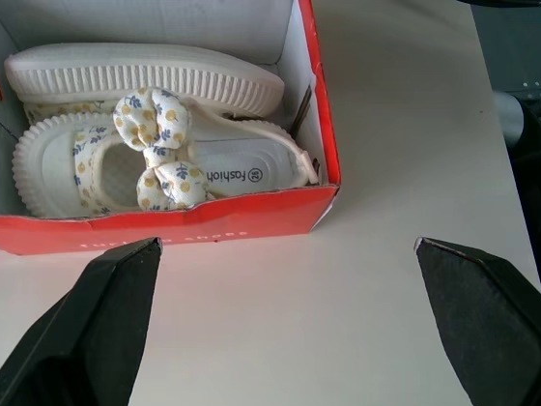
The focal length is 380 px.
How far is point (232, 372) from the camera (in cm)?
22.5
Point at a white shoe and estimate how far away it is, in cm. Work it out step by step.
Location: (64, 77)
Edge pixels: (9, 81), (279, 79)
Size in pixels = √((279 - 9)² + (81 - 79)²) = 270 px
Actual size ≈ 16.0 cm
Depth = focal length · actual size / size in pixels = 380 · 16.0 / 270 = 22.5 cm
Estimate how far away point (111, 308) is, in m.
0.069
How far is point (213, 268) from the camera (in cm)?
24.0
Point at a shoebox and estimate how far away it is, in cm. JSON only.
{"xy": [270, 34], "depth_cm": 24.6}
